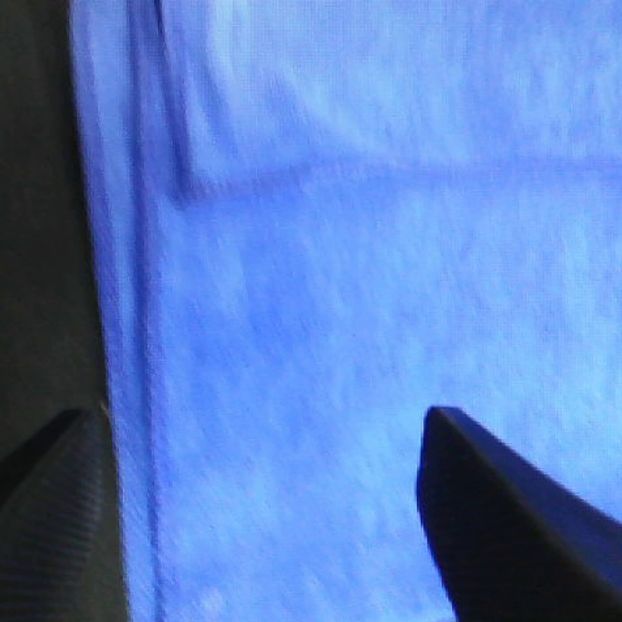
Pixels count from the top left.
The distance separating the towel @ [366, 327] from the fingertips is 9.2 cm.
